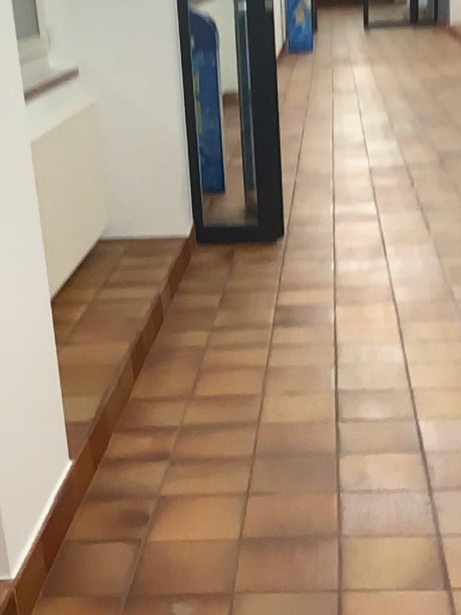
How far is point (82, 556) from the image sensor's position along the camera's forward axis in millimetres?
2749

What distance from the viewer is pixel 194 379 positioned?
3821 millimetres

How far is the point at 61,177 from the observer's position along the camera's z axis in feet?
14.8

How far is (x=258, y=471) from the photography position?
3.14m

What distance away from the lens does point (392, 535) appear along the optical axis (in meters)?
2.73

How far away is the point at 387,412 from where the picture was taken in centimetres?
346
